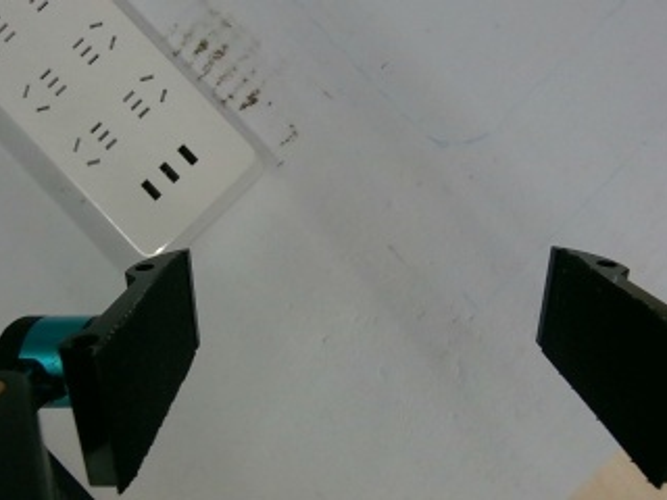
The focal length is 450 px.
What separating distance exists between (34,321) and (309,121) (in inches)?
8.75

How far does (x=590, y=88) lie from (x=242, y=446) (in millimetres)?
304

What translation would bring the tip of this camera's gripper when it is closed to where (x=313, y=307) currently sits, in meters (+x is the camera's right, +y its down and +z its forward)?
(-0.018, 0.028, 0.161)

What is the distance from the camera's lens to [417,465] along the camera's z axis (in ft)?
0.891

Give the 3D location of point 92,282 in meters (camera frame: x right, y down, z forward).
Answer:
(-0.147, 0.020, 0.271)

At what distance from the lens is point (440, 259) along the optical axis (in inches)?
10.84

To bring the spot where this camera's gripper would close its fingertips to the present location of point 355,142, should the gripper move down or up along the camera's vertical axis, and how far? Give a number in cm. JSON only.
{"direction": "up", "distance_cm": 7.2}

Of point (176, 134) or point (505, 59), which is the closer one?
point (176, 134)

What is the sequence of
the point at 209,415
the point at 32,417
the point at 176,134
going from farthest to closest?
the point at 209,415 → the point at 176,134 → the point at 32,417

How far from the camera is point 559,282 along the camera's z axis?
9.6 cm

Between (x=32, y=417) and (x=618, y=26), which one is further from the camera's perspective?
(x=618, y=26)

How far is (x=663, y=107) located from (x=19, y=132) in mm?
396

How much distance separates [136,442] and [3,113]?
0.941ft

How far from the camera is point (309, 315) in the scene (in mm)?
273

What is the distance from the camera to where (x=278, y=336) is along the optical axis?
0.273 metres

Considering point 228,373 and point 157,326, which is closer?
point 157,326

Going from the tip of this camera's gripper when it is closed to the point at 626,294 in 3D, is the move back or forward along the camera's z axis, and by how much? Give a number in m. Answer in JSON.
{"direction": "back", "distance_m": 0.035}

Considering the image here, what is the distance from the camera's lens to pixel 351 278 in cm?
27.4

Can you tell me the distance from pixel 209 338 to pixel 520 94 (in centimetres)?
24.0

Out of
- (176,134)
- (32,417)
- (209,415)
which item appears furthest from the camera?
(209,415)

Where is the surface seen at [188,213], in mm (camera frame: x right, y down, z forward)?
(-79, -20, 244)

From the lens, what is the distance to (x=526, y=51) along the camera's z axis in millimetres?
280

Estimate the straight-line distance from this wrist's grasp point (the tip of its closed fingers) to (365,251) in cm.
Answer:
16.3

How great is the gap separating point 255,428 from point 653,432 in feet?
0.769

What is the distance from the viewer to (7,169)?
0.271 metres

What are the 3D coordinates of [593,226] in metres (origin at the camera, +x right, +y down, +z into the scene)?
(0.157, -0.015, 0.278)

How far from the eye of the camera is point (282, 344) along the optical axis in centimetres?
27.2
